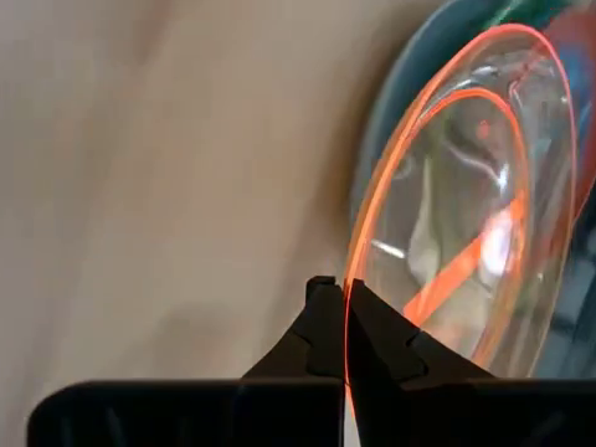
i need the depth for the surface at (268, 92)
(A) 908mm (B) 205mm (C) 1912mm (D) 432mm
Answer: (B)
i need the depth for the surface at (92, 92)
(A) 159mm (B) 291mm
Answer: (A)
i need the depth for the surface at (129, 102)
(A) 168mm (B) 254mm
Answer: (A)
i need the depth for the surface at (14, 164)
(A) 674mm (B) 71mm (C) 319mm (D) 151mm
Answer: (D)
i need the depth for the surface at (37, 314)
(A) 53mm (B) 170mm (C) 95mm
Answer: (B)
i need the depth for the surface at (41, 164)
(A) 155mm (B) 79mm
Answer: (A)
